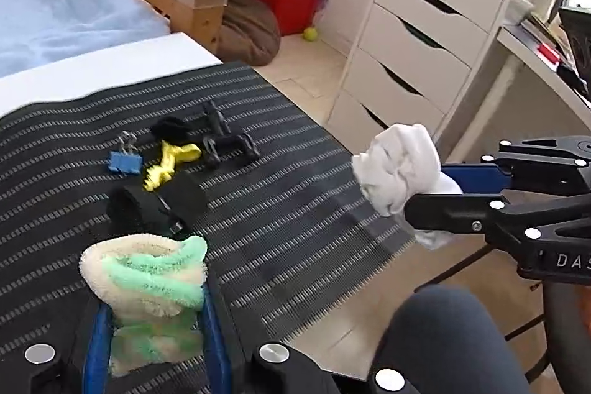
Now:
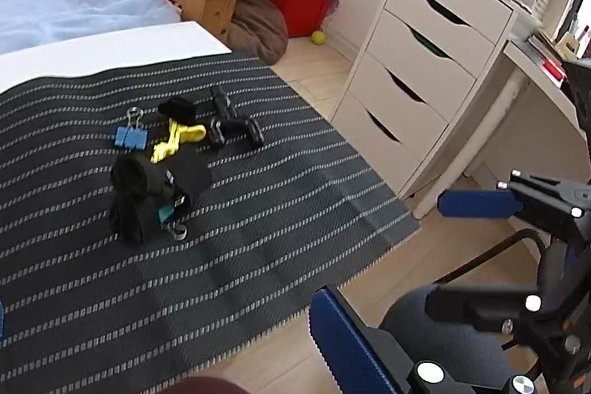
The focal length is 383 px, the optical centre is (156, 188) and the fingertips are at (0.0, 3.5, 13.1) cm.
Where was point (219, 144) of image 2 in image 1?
[213, 163]
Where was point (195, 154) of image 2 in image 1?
[189, 176]
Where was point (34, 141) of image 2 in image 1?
[29, 171]
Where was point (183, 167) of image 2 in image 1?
[177, 193]
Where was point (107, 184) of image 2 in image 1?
[103, 213]
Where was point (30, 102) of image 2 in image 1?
[23, 130]
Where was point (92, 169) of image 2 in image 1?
[88, 198]
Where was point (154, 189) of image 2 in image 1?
[149, 219]
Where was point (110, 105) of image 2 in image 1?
[103, 128]
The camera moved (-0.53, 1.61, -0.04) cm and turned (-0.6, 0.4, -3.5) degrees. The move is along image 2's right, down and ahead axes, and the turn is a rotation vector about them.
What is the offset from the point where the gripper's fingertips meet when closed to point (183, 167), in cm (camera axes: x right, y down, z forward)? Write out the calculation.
Match in image 1: (177, 193)
Lens distortion: small
Corrected for the turn = (177, 193) rotated by (0.6, -0.4, 3.5) degrees = (174, 190)
Shift in y = 190 − 167 = 23 px
Pixels from centre = 190 − 188 = 2 px
Depth = (focal length × move down − pixels from centre × move ahead) ÷ shift = (383 × 1.61 − 2 × (-0.04)) ÷ 23 = (616.63 − (-0.08)) ÷ 23 = 616.71 ÷ 23 = 26.8 cm
Right of the camera = (x − centre x) × depth ÷ focal length = (183 − 156) × 26.8 ÷ 383 = 1.9 cm
Down from the camera = (y − centre y) × depth ÷ focal length = (167 − 188) × 26.8 ÷ 383 = -1.5 cm
From the fingertips = (right, down, depth) − fingertips = (1.9, -1.5, 26.8) − (0.0, 3.5, 13.1) = (1.9, -5.0, 13.7) cm
Would the fingertips close on that exact spot? no
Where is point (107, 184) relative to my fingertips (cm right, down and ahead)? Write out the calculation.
Match in image 1: (103, 213)
Lens distortion: small
Corrected for the turn = (103, 213) rotated by (0.6, -0.4, 3.5) degrees = (99, 206)
Shift in y = 206 − 184 = 22 px
Pixels from centre = 206 − 188 = 18 px
Depth = (focal length × move down − pixels from centre × move ahead) ÷ shift = (383 × 1.61 − 18 × (-0.04)) ÷ 22 = (616.63 − (-0.72)) ÷ 22 = 617.35 ÷ 22 = 28.1 cm
Right of the camera = (x − centre x) × depth ÷ focal length = (107 − 156) × 28.1 ÷ 383 = -3.6 cm
Down from the camera = (y − centre y) × depth ÷ focal length = (184 − 188) × 28.1 ÷ 383 = -0.3 cm
From the fingertips = (right, down, depth) − fingertips = (-3.6, -0.3, 28.1) − (0.0, 3.5, 13.1) = (-3.6, -3.8, 15.0) cm
Would the fingertips close on that exact spot? no
